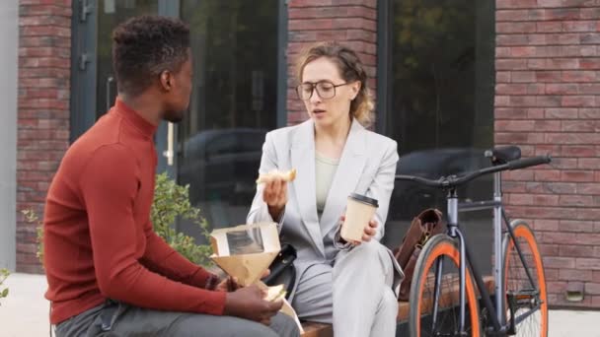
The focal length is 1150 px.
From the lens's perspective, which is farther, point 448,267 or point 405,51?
point 405,51

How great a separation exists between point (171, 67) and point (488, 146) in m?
5.16

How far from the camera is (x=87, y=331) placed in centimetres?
333

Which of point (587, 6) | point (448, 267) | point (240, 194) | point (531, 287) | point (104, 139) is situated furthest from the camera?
point (240, 194)

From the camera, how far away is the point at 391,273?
454cm

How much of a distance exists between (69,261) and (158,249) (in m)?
0.47

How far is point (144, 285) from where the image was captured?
10.6ft

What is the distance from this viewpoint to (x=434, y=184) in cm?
500

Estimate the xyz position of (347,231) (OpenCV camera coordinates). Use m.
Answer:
(0.17, 0.23, 4.16)

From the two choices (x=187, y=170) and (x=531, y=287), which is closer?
(x=531, y=287)

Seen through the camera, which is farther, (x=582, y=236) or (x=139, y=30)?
(x=582, y=236)

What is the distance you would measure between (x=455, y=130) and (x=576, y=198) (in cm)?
104

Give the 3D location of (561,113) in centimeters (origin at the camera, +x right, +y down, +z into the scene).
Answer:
(175, -37, 772)

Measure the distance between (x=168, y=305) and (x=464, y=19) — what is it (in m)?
5.40

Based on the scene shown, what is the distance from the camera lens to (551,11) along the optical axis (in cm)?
773

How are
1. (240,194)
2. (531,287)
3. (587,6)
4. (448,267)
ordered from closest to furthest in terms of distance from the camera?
(448,267)
(531,287)
(587,6)
(240,194)

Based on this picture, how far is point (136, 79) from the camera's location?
11.0 ft

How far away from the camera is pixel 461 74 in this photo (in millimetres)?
8266

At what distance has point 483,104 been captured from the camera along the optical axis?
8.23 metres

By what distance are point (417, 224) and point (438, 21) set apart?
3.79 metres

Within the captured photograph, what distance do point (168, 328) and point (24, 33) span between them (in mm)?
6808

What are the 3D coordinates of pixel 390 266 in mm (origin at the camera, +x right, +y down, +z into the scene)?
(352, 383, 4484)

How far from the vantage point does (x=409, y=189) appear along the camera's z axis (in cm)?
851
